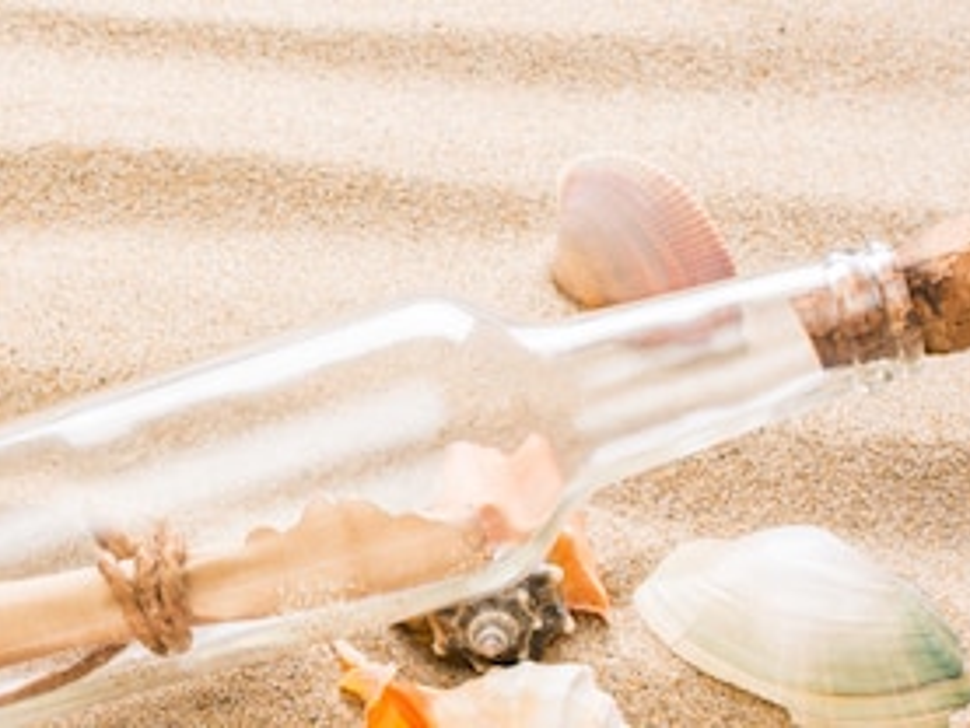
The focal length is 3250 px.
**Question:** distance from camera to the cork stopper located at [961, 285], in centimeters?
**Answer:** Approximately 59.9 cm.

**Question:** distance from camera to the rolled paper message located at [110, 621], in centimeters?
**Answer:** Approximately 62.3 cm.

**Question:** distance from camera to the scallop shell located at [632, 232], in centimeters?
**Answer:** Approximately 74.0 cm.

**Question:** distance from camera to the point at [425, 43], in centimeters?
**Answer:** Approximately 84.2 cm.

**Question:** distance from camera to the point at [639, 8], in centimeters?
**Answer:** Approximately 85.6 cm.

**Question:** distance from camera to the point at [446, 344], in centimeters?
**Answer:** Approximately 64.4 cm.

